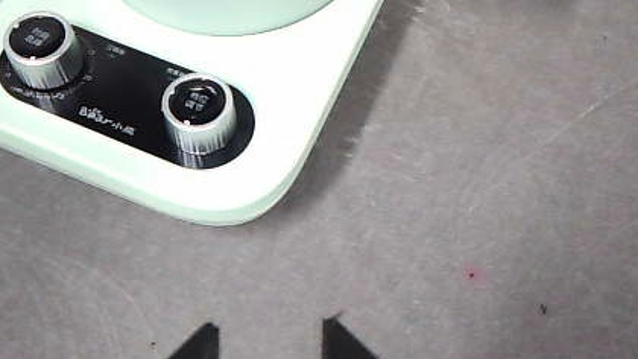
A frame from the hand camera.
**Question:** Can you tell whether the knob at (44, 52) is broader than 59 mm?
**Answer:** No

